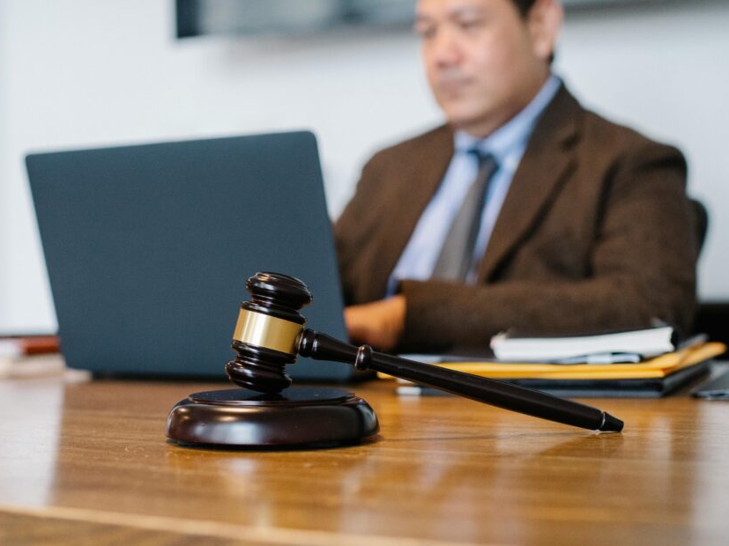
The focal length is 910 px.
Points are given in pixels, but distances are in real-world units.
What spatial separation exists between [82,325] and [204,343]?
18 centimetres

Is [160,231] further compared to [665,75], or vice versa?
[665,75]

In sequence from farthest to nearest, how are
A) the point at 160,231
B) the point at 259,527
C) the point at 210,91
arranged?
the point at 210,91 > the point at 160,231 > the point at 259,527

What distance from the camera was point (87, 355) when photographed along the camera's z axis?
1123 mm

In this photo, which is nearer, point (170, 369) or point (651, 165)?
point (170, 369)

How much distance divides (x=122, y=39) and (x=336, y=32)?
0.77m

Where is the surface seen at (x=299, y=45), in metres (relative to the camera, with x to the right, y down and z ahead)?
(-0.19, -0.65, 2.60)

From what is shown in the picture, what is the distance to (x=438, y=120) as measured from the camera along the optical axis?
7.98 ft

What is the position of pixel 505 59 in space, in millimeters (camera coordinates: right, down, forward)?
(291, -442, 1878)

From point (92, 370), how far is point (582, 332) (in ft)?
2.00

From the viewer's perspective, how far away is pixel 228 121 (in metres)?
2.69

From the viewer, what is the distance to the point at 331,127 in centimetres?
256

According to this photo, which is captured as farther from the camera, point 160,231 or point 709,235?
point 709,235

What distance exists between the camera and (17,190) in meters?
3.06

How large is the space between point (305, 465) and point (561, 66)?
196cm

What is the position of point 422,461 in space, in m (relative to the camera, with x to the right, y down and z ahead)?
(0.03, 0.11, 0.52)

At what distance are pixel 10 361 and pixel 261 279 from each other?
86 cm

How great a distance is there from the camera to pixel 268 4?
2502 millimetres

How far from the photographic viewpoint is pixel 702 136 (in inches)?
84.5

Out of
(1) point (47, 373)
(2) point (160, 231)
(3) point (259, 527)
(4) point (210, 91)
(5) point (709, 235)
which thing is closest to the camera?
(3) point (259, 527)

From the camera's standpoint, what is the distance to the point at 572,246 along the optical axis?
5.32 ft

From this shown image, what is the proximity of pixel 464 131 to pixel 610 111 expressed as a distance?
0.50m

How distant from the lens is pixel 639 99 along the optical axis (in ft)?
7.28
